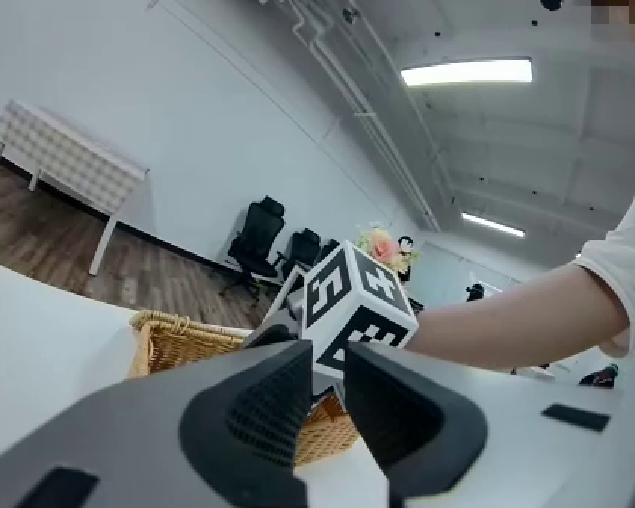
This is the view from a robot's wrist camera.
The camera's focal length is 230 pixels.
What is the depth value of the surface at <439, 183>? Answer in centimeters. 447.5 cm
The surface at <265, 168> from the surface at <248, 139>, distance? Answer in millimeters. 421 mm
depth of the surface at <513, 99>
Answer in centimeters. 200.3 cm
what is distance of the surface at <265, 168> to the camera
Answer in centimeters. 277.9 cm
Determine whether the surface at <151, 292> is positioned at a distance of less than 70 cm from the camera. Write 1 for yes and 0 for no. 0
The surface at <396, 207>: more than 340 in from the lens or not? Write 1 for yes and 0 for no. 0
